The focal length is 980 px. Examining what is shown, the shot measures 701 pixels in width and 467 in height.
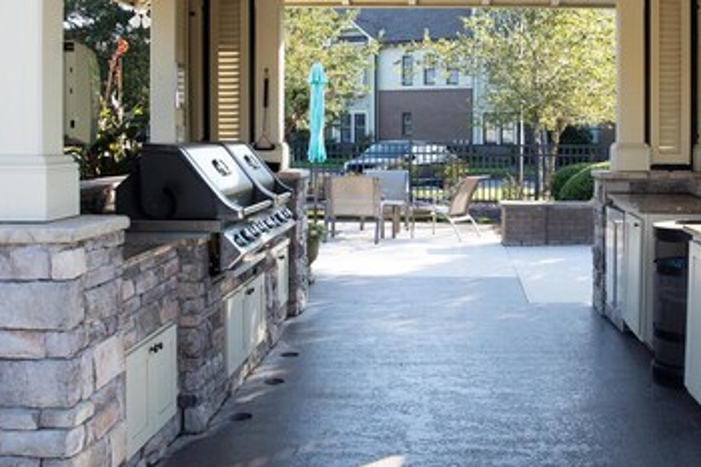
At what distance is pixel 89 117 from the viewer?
513 cm

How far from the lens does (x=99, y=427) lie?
12.0 feet

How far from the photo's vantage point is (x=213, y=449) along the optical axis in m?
4.64

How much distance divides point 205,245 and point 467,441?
1.56 meters

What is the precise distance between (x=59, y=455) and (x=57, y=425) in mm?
100

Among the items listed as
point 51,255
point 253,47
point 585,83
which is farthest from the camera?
point 585,83

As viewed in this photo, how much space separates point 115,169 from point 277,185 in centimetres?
111

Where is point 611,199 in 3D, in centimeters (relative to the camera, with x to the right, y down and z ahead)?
(200, -26, 734)

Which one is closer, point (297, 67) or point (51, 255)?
point (51, 255)

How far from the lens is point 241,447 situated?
15.2 feet

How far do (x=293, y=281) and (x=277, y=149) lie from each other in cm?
106

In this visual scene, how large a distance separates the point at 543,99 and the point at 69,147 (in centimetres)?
1266

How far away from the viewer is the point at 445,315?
7796 millimetres

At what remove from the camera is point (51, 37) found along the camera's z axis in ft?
11.9

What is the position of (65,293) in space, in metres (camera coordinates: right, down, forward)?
(-0.95, 0.20, 3.38)

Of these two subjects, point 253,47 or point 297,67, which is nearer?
point 253,47

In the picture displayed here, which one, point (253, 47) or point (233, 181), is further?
point (253, 47)

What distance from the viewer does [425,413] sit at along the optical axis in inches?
201

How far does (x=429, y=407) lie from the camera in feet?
17.1

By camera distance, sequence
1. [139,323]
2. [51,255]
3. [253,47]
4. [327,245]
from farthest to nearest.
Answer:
[327,245] > [253,47] > [139,323] > [51,255]

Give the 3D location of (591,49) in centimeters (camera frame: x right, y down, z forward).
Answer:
(443, -338, 1753)

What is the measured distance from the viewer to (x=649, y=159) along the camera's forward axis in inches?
296

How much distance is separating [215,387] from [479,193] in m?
11.9
